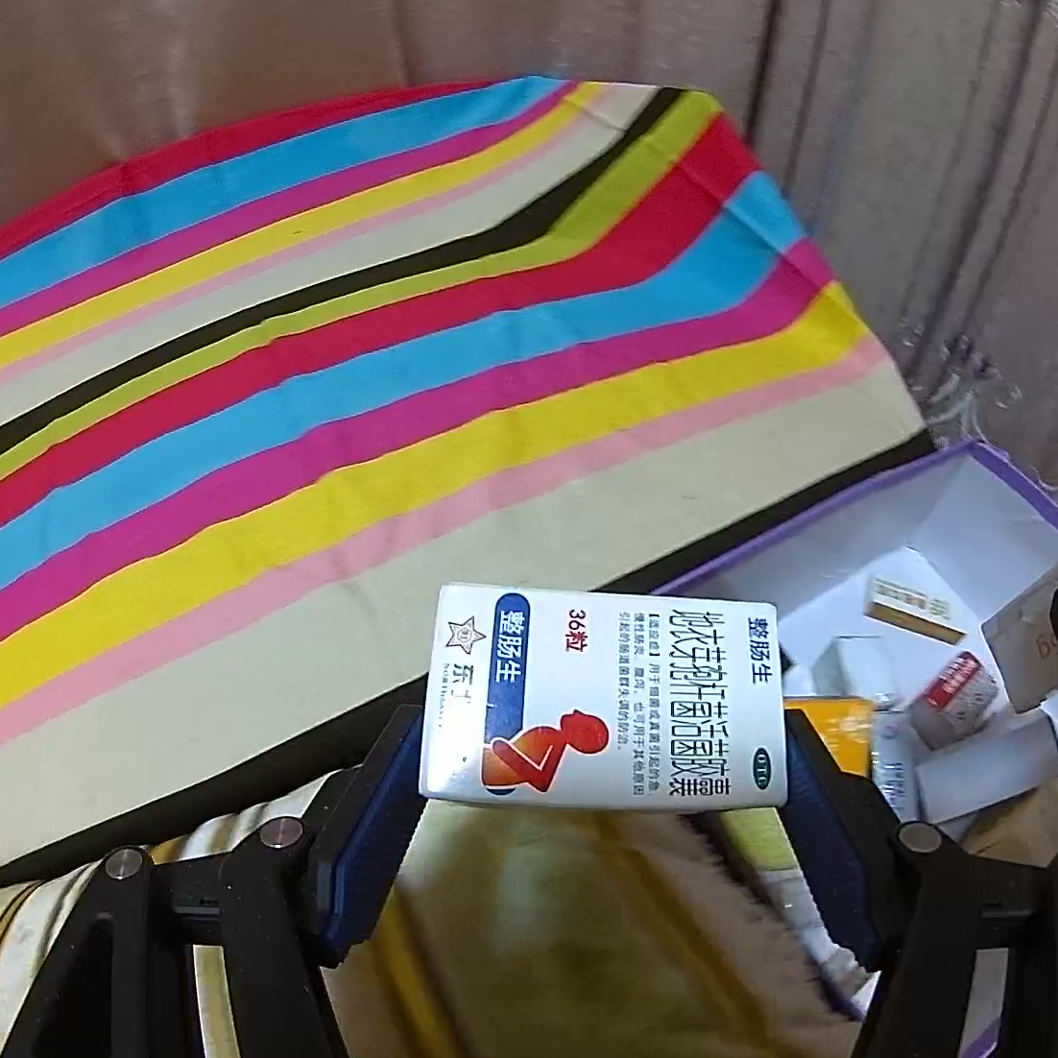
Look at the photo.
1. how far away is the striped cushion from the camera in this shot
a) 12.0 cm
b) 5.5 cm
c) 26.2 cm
a) 12.0 cm
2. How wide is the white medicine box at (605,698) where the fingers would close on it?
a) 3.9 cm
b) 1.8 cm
a) 3.9 cm
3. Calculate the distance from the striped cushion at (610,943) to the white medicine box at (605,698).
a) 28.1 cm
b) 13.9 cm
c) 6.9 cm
c) 6.9 cm
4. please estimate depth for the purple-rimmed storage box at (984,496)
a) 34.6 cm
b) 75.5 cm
a) 34.6 cm
